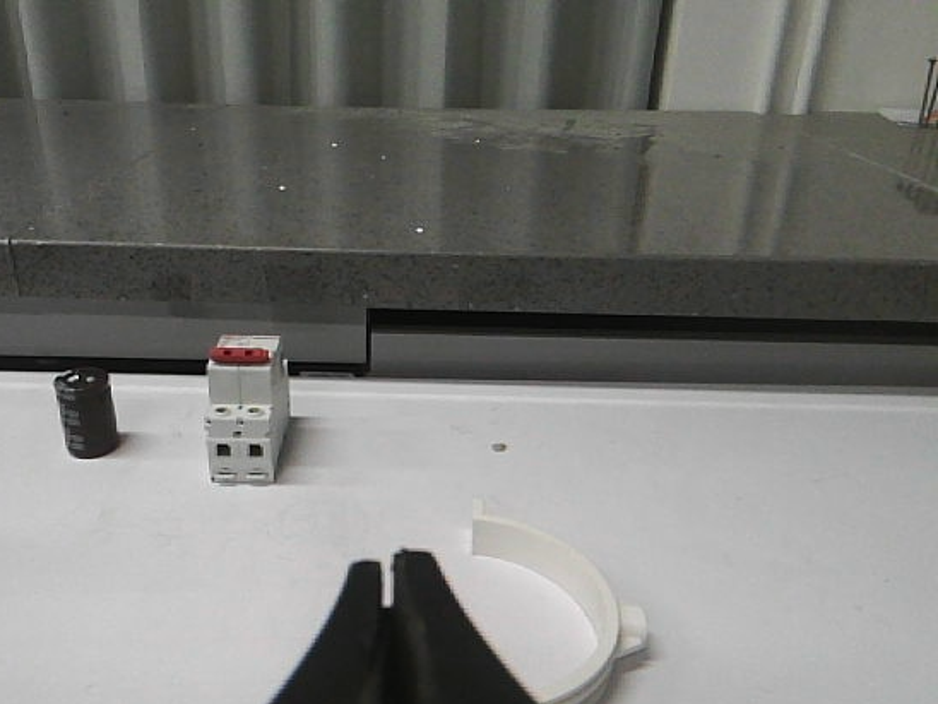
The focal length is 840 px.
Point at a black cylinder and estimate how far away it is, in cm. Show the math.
Position in the image: (84, 394)
Opposite edges: (79, 369), (95, 455)
Size in pixels = √((95 − 79)² + (455 − 369)²) = 87 px
Real size ≈ 5.1 cm
Depth = focal length × real size ÷ size in pixels = 840 × 5.1 ÷ 87 = 49.2 cm
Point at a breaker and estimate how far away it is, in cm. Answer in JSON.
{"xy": [247, 418], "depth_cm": 45.1}
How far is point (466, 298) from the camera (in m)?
0.54
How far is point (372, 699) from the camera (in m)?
0.08
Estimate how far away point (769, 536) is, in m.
0.43
